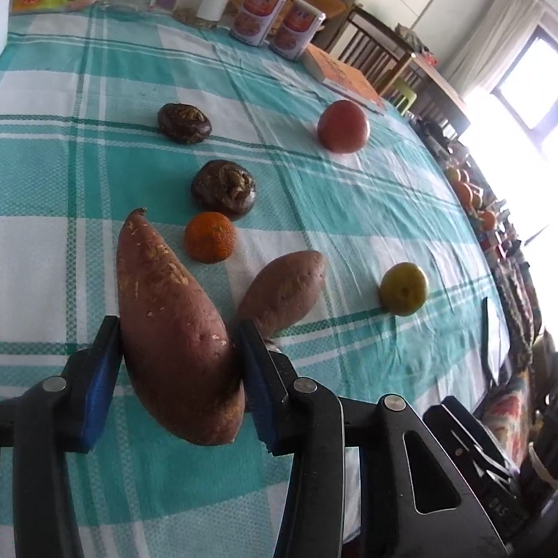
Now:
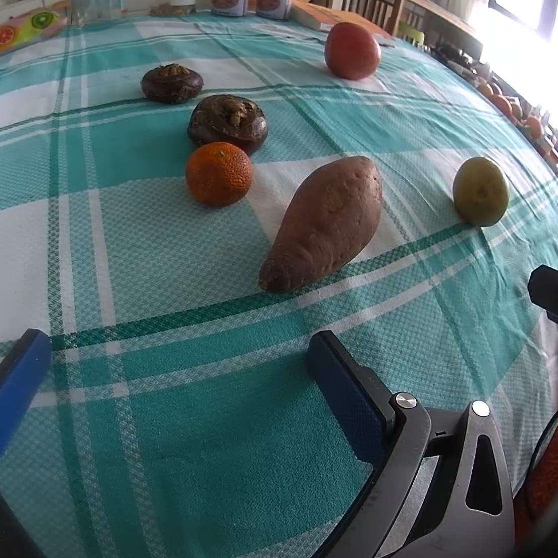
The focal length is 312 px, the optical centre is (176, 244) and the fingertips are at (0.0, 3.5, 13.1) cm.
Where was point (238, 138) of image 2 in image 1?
[231, 210]
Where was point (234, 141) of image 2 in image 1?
[228, 211]
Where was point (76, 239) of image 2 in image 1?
[91, 265]
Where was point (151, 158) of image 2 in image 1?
[157, 201]
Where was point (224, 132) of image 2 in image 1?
[222, 201]
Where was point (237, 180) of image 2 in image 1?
[224, 251]
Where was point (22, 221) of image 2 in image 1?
[41, 234]
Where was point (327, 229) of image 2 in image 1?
[277, 309]
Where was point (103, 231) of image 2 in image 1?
[113, 262]
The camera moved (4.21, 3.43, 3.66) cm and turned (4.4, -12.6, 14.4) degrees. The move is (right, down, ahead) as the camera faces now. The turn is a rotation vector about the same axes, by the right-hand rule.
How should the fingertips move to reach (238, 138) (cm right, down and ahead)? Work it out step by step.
Match in image 1: (231, 210)
Lens distortion: small
With the camera's turn undone = (231, 210) rotated by (-4.4, 12.6, -14.4) degrees = (296, 210)
Disparity in y = 210 − 138 = 72 px
Pixels from centre = 210 − 244 = -34 px
Depth = (focal length × move down − pixels from centre × move ahead) / disparity = (312 × 3.43 − (-34) × 3.66) / 72 = (1070.16 − (-124.44)) / 72 = 1194.6 / 72 = 16.6 cm
Right of the camera ≈ 3.4 cm
Down from the camera ≈ -5.9 cm
From the fingertips = (right, down, depth) − fingertips = (3.4, -5.9, 16.6) − (0.0, 3.5, 13.1) = (3.4, -9.4, 3.5) cm
Between the fingers? no
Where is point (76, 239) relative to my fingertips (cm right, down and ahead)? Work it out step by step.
Match in image 1: (91, 265)
Lens distortion: small
With the camera's turn undone = (91, 265) rotated by (-4.4, 12.6, -14.4) degrees = (171, 300)
Disparity in x = 171 − 76 = 95 px
Pixels from centre = 171 − 176 = -5 px
Depth = (focal length × move right − pixels from centre × move ahead) / disparity = (312 × 4.21 − (-5) × 3.66) / 95 = (1313.52 − (-18.3)) / 95 = 1331.82 / 95 = 14.0 cm
Right of the camera = (x − centre x) × depth / focal length = (76 − 176) × 14.0 / 312 = -4.5 cm
Down from the camera = (y − centre y) × depth / focal length = (239 − 244) × 14.0 / 312 = -0.2 cm
From the fingertips = (right, down, depth) − fingertips = (-4.5, -0.2, 14.0) − (0.0, 3.5, 13.1) = (-4.5, -3.7, 0.9) cm
Between the fingers? no
